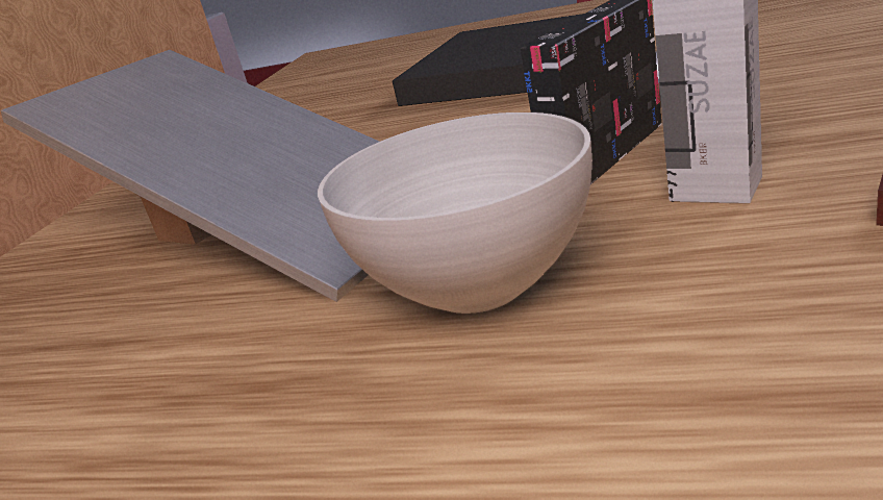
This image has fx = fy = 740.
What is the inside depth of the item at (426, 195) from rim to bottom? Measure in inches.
2.4 in

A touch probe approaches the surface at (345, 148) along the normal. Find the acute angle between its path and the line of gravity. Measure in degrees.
23°

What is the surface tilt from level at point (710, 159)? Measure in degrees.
90°

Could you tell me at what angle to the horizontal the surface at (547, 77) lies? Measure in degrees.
90°

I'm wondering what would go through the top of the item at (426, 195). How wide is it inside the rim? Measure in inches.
4.4 in

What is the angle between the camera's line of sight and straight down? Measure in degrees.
65°

